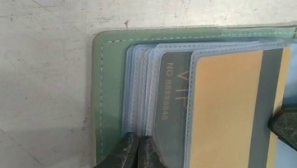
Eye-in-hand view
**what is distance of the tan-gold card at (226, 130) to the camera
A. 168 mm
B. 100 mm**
A

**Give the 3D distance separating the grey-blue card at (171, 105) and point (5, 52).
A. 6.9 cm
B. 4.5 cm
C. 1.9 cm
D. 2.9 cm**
A

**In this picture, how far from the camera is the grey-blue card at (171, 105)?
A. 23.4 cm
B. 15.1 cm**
B

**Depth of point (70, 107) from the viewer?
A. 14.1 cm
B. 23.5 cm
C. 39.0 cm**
A

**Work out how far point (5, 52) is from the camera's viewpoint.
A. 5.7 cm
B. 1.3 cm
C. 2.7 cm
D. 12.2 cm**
D

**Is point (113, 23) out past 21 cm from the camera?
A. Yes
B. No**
B

